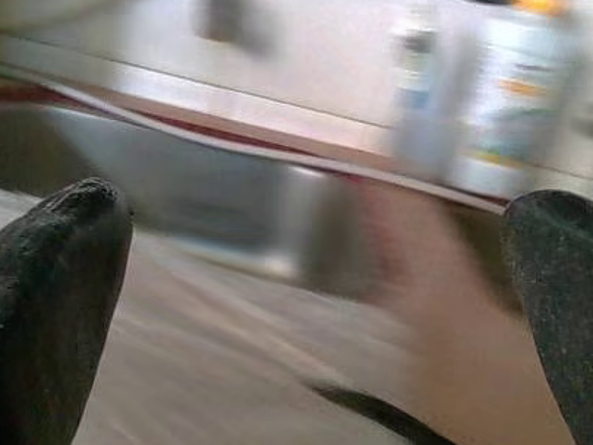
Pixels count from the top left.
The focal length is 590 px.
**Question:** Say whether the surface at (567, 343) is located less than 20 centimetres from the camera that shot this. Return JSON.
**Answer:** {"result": true}

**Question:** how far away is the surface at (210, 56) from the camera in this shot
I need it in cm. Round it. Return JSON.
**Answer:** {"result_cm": 69}

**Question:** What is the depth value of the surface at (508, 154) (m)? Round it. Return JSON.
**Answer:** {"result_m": 0.65}

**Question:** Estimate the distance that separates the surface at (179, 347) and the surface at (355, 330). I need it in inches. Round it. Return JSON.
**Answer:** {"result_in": 4}

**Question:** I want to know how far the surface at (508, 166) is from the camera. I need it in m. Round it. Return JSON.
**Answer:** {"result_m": 0.65}

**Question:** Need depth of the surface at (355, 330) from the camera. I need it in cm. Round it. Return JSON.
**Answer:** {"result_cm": 32}

